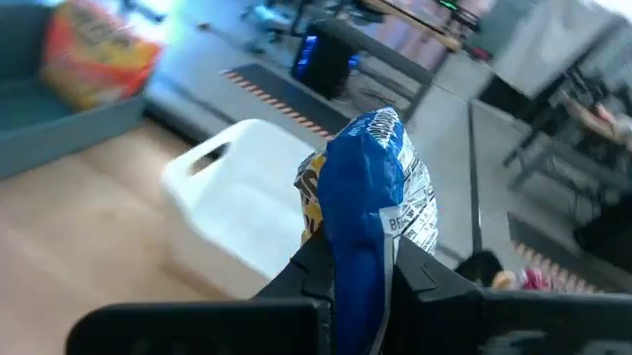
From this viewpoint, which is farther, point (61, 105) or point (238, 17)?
point (238, 17)

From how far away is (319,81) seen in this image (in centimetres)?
282.5

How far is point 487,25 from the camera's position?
4.46 metres

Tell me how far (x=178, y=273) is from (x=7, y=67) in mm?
273

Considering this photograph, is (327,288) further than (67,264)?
No

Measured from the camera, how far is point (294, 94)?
2.64 metres

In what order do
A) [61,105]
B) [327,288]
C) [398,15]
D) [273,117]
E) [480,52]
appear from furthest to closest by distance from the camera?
[480,52], [398,15], [273,117], [61,105], [327,288]

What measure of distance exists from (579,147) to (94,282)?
3.58 metres

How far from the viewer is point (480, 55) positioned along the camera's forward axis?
185.05 inches

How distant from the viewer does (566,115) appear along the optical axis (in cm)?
294.0

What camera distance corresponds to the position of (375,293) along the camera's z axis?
0.246 ft

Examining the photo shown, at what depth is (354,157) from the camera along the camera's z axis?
0.261 ft

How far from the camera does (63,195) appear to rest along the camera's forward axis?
0.27 m

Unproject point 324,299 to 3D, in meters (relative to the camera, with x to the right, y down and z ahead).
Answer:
(0.002, 0.022, 0.059)

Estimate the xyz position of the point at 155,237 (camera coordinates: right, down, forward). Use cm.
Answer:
(-13.8, 5.1, 27.9)

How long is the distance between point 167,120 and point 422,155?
2607mm

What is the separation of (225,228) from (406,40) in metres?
3.02

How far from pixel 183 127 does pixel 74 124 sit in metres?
0.11

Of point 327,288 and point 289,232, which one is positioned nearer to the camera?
point 327,288

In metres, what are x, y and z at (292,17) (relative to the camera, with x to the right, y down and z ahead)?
(-0.247, -1.693, 3.422)

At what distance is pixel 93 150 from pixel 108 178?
4.2cm

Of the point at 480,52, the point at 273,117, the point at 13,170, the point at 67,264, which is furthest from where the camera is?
the point at 480,52

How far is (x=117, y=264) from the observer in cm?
25.0
